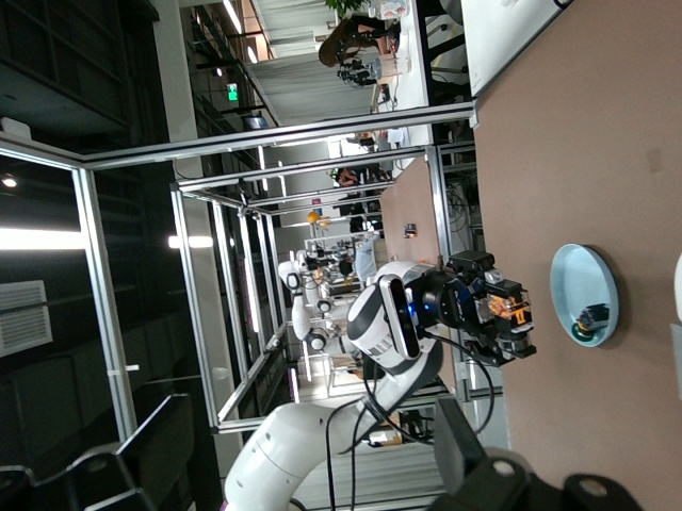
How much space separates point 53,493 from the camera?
0.10 meters

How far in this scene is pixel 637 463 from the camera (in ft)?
2.20

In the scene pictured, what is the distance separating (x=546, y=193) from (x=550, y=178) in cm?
3.5

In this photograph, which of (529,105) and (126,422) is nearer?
(529,105)

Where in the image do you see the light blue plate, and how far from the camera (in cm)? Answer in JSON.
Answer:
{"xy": [585, 279], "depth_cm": 73.8}

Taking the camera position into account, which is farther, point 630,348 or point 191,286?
point 191,286

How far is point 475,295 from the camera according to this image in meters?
0.52

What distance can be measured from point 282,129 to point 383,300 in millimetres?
814

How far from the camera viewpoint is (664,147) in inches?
20.85

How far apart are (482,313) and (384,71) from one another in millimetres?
2339

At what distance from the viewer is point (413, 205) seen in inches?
96.58

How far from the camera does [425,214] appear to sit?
2.14m

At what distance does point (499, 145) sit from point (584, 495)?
108.3 centimetres

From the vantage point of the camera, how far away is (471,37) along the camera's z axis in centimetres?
113.8

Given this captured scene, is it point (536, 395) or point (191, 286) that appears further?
point (191, 286)

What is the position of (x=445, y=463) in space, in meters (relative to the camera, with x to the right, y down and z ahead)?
(0.032, 0.065, 0.129)

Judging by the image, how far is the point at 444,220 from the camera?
1875 millimetres

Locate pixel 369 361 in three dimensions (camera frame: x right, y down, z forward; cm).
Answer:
(4.2, 17.1, 67.5)

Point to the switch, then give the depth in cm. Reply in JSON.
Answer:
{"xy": [514, 311], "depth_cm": 48.3}
